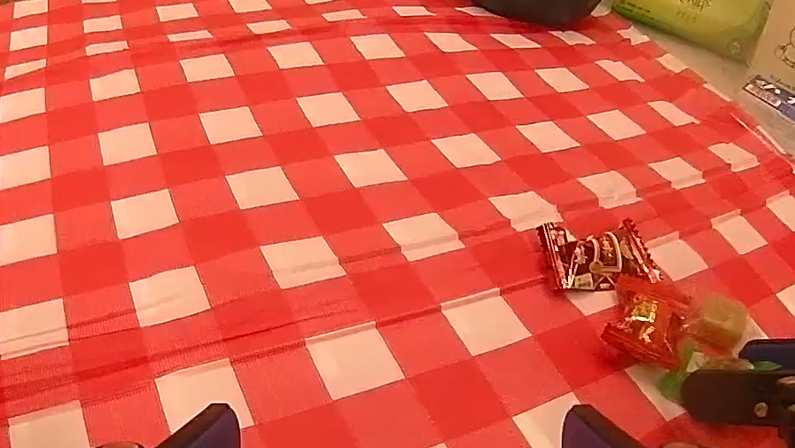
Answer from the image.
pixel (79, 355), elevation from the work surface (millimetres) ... 0
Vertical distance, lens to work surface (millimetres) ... 189
